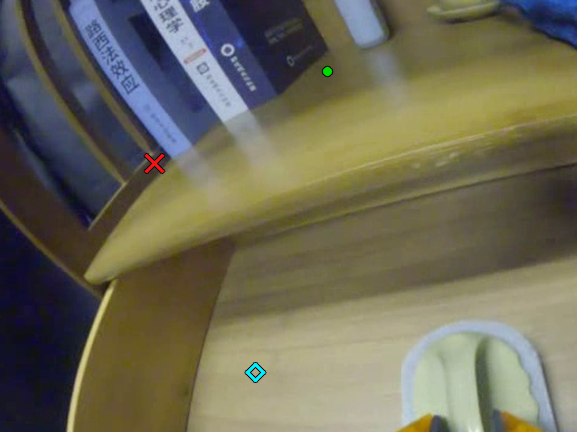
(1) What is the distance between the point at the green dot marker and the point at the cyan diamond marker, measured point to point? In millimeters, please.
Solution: 291
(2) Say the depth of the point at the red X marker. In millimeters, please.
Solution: 376
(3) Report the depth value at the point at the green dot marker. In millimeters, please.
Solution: 343
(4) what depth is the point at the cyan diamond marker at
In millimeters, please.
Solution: 277
